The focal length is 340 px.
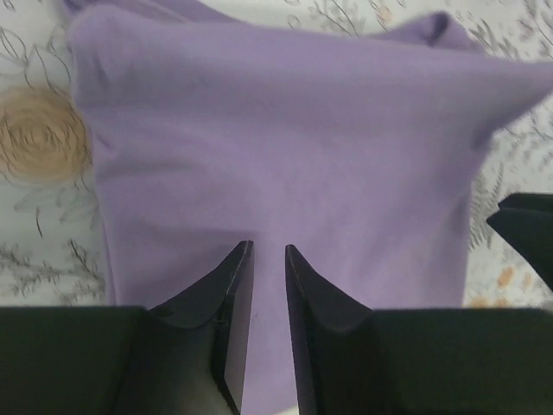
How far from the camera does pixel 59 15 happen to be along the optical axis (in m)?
0.131

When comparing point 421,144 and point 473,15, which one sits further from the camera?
point 473,15

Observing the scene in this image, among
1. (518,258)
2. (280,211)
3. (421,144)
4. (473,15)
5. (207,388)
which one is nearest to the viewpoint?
(207,388)

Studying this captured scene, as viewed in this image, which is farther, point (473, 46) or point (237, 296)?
point (473, 46)

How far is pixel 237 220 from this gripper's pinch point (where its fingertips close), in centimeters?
2.3

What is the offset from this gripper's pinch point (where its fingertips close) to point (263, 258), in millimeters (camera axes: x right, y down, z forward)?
(-2, 7, 25)

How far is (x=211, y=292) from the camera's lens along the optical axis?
8.9cm

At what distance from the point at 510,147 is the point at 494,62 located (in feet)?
0.453

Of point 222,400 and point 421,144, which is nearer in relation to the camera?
point 222,400

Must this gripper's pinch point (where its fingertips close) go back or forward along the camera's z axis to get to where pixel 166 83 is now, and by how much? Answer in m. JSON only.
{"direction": "back", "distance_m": 0.026}

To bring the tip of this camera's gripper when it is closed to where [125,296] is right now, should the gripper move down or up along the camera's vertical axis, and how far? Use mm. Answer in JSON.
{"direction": "down", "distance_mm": 20}

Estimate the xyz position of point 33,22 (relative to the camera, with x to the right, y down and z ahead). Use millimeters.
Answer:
(-90, -72, 128)

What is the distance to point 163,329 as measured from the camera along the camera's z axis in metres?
0.039

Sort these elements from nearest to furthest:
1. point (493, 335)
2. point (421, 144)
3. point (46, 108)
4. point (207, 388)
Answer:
1. point (493, 335)
2. point (207, 388)
3. point (46, 108)
4. point (421, 144)

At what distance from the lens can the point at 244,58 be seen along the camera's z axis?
0.127 metres

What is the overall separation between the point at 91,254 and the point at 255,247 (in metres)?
0.077

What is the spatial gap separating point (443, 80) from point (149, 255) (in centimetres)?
16.5

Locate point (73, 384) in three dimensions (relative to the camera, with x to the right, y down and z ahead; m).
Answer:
(-0.017, 0.015, 0.029)

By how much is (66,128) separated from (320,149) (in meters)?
0.116

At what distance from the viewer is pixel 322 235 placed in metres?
0.186

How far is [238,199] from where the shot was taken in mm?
160

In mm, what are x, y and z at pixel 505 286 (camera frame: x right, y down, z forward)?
(235, 75, 333)

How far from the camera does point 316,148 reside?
173 mm

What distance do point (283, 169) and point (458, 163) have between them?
0.421ft

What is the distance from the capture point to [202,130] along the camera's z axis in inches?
5.65

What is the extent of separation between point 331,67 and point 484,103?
0.103 m

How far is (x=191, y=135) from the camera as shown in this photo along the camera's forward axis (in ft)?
0.465
